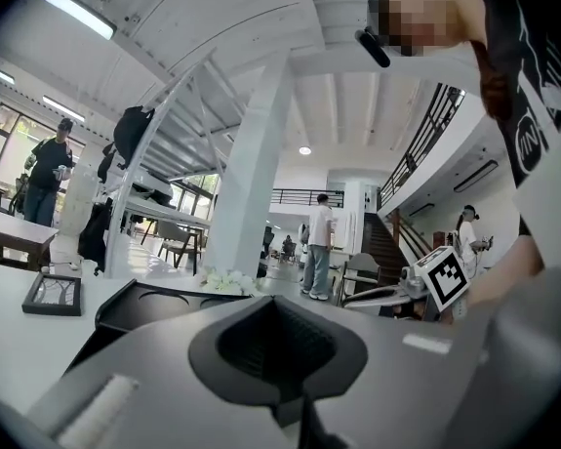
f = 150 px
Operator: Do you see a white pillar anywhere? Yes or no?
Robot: Yes
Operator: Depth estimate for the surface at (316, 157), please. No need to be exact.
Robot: Approximately 6.2 m
